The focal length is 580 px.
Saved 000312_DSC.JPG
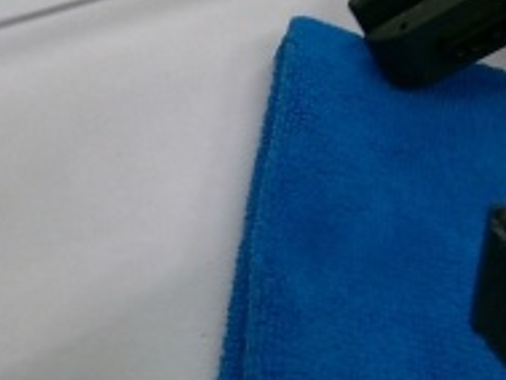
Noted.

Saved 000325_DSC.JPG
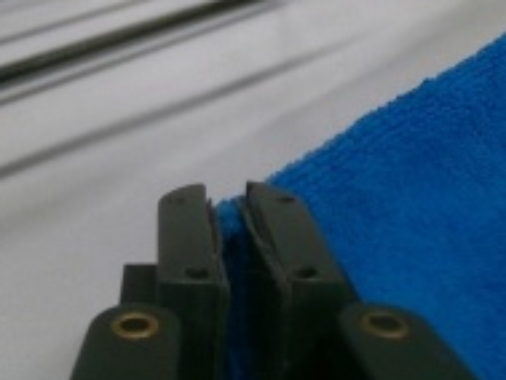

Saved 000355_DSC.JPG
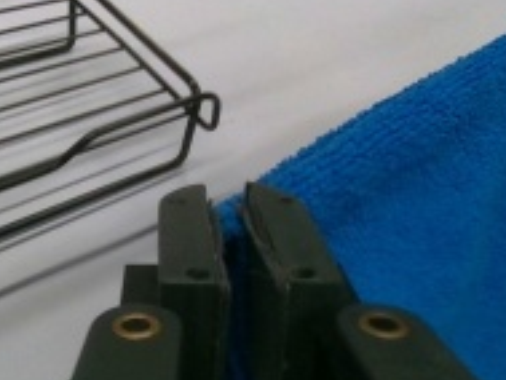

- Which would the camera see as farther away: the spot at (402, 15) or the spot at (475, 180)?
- The spot at (402, 15)
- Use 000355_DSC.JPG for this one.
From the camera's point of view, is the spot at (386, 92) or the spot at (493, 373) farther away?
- The spot at (386, 92)
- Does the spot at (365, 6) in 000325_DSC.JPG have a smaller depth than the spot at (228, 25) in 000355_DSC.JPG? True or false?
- True
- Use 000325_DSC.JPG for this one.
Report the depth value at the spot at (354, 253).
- 0.127 m
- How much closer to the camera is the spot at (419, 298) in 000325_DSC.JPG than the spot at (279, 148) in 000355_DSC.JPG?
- 0.166 m
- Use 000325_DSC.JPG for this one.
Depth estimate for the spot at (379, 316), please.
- 0.074 m
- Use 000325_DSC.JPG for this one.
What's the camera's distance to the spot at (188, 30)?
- 0.172 m
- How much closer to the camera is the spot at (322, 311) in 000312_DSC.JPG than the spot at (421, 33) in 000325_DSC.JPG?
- 0.058 m
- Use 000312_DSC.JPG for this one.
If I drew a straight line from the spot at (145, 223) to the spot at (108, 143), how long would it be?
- 0.029 m
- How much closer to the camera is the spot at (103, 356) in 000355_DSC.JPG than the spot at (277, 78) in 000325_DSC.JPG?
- 0.110 m
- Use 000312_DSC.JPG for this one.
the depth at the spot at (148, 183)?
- 0.163 m
